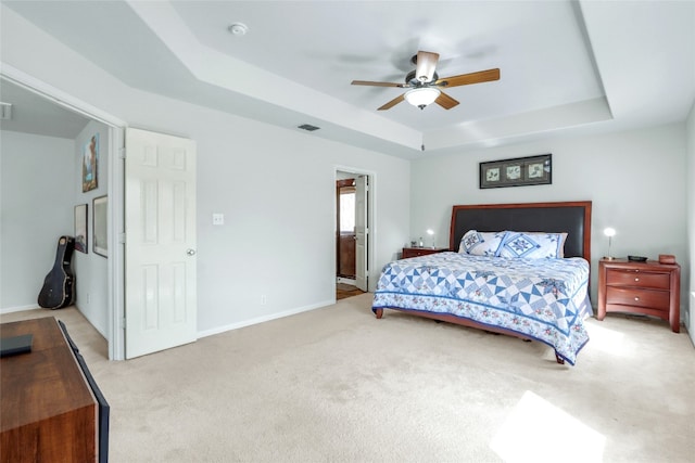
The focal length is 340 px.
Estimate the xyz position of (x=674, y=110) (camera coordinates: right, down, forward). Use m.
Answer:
(3.47, -1.29, 3.61)

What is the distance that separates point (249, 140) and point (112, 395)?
9.00 feet

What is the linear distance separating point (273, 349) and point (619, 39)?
3.58m

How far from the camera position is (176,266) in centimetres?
326

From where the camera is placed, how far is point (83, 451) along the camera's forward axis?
814mm

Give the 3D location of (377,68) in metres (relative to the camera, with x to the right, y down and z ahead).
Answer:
(0.29, -1.56, 3.26)

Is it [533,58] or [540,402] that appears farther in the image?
[533,58]

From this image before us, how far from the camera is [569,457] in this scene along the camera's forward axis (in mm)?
1735

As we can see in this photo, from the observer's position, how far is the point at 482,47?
2.89 meters

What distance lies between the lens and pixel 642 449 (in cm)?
178

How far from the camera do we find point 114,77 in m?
2.88

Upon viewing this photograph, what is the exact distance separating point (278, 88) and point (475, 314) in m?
3.05

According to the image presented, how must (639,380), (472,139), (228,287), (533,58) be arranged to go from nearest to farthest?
(639,380)
(533,58)
(228,287)
(472,139)

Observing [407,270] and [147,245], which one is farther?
[407,270]

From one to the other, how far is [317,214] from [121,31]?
2.94 m

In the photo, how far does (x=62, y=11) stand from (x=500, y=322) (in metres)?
4.02

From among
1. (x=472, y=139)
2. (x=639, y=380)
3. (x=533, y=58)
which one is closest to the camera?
(x=639, y=380)

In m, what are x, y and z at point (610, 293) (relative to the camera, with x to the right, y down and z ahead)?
(3.09, 0.73, 4.00)

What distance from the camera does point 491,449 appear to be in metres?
1.79

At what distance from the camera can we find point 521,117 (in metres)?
4.60

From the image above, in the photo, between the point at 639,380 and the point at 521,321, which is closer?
the point at 639,380

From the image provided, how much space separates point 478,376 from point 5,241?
6015 millimetres

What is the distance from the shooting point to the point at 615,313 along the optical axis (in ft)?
14.1
